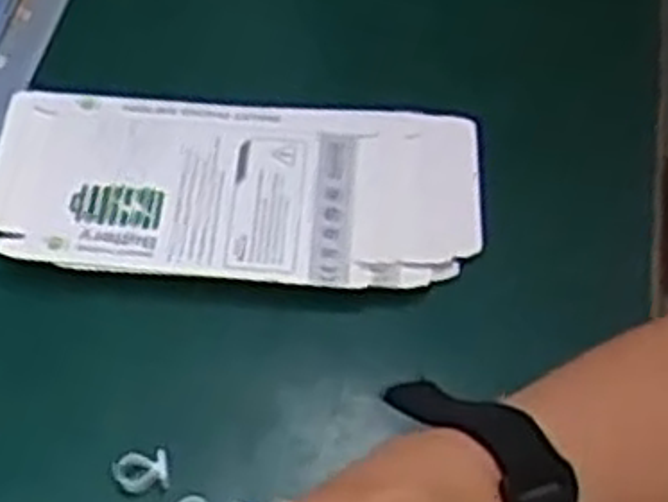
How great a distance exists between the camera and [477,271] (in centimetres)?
50.7

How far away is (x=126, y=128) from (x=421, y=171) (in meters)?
0.13

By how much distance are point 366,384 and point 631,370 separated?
0.11 metres

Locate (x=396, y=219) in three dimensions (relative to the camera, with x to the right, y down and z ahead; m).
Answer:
(0.026, -0.013, 0.508)

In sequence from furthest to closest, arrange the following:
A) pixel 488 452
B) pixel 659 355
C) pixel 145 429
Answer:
pixel 145 429 → pixel 659 355 → pixel 488 452

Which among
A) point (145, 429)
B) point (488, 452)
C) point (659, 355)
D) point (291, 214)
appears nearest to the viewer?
point (488, 452)

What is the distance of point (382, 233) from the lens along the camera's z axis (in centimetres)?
50.4

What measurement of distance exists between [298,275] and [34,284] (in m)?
0.11

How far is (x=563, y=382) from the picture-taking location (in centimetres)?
40.5

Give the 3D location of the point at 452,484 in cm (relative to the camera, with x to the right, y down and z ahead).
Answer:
(3.4, 6.7, 34.7)

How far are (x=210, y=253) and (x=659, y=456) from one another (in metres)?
0.20

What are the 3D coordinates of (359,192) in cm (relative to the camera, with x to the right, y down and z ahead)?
(1.1, -2.5, 51.5)

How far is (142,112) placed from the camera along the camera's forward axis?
53.4 cm

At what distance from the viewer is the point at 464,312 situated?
0.50 m

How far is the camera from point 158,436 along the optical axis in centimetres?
45.9

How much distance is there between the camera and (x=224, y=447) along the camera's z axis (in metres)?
0.46

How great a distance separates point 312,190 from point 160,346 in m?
0.09

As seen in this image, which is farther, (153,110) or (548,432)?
(153,110)

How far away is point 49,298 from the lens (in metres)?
0.49

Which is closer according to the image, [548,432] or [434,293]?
[548,432]

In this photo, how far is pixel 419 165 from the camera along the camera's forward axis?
0.53 m

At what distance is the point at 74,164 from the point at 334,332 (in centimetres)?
13.2
